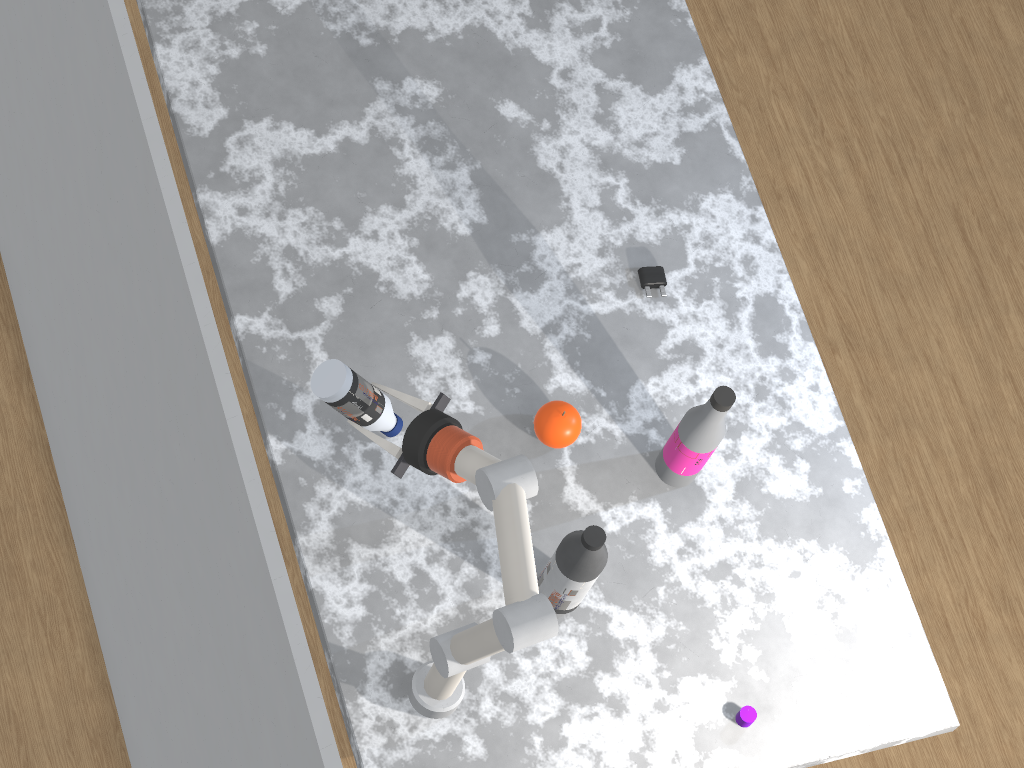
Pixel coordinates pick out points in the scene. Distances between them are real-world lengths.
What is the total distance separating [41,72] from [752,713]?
54.46 inches

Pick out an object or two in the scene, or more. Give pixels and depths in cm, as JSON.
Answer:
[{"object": "cap", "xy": [746, 716], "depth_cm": 343.4}]

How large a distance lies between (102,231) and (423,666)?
756 mm

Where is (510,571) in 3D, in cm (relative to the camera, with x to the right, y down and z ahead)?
(-0.2, 21.7, 301.6)

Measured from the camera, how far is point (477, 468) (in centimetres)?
312.7

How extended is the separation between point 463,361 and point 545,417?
0.152 meters

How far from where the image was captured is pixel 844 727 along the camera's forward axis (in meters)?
3.481

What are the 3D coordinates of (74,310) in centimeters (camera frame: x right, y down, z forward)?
(-65.2, -11.0, 388.7)

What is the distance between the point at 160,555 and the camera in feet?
11.768

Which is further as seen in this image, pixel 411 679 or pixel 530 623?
pixel 411 679

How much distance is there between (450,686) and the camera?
129.49 inches

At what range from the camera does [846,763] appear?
4420 millimetres

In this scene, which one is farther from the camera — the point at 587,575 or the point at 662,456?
the point at 662,456

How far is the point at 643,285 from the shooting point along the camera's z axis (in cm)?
369.7

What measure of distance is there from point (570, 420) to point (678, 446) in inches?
5.93

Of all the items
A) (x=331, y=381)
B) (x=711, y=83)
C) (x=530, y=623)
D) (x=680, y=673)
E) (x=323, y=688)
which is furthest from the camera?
(x=323, y=688)

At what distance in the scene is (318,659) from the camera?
168.93 inches

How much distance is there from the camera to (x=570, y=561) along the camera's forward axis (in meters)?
3.335
